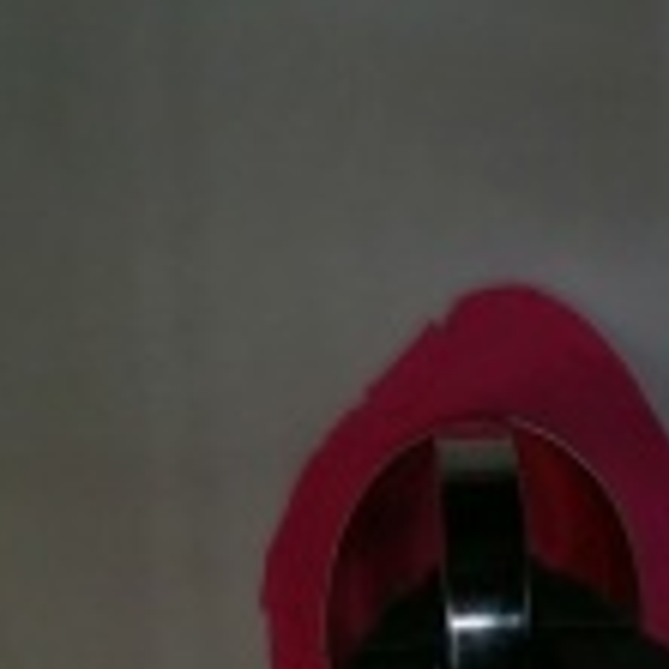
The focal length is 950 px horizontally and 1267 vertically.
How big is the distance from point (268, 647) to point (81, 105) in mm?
88

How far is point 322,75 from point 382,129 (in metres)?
0.01

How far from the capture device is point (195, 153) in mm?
193

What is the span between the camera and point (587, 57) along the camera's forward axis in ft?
0.62

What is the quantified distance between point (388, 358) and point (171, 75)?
0.06 meters

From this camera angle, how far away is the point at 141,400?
7.60 inches

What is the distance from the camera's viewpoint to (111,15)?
19.4 cm

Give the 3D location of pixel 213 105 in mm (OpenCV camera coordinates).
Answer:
(-23, -33, 193)

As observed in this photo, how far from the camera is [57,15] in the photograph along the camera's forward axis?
19.5cm

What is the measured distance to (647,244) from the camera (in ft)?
0.61

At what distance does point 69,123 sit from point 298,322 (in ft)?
0.17

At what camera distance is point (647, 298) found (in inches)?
7.33

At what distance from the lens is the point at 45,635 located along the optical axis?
0.19 m

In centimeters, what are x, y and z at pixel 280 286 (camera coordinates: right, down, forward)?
(-1.0, -0.7, 19.1)

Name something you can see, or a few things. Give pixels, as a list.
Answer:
- dough [346,491]
